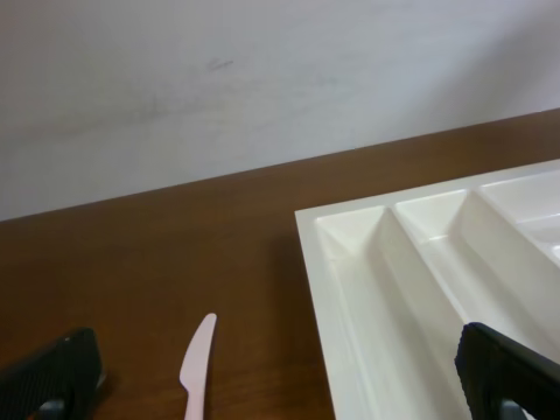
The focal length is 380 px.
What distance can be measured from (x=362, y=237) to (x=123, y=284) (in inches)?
10.48

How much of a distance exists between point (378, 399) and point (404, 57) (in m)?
0.48

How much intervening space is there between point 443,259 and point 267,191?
10.51 inches

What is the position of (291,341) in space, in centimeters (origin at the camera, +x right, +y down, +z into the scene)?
(0.9, 10.8, 31.0)

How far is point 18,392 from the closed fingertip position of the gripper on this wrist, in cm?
5.4

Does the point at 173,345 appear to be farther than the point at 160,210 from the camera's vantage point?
No

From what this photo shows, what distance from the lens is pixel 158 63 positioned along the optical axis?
21.50 inches

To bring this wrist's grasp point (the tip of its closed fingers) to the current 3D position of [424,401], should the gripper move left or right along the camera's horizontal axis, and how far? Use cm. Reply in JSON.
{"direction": "right", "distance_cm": 9.6}

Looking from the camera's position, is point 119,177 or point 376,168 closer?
point 376,168

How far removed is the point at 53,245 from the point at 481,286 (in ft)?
1.76

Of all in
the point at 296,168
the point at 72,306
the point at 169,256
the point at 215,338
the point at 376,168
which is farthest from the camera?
the point at 296,168

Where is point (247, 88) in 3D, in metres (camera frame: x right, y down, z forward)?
(-0.048, -0.183, 0.568)

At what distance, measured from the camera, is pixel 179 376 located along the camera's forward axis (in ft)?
0.99

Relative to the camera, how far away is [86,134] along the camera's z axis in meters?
0.59

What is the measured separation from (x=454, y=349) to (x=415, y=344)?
3.7 cm

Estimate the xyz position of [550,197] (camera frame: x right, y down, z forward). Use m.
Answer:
(0.271, -0.012, 0.375)

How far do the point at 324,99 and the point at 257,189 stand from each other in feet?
0.57

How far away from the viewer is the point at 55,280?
0.45 meters

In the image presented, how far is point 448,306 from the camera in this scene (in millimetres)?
258

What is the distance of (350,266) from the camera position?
0.38 meters

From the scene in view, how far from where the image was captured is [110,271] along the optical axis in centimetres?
44.9

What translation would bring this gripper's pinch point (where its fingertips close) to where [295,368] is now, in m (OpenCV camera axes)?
(0.013, 0.087, 0.193)

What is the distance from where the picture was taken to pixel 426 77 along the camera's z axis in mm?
578

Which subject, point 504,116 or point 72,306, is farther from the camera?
point 504,116

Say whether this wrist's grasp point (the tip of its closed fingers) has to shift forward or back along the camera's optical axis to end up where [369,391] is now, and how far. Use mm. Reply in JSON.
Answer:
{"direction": "forward", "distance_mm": 165}

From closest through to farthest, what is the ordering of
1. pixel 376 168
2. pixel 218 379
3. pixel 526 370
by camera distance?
pixel 526 370, pixel 218 379, pixel 376 168

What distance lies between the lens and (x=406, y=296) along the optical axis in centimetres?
32.2
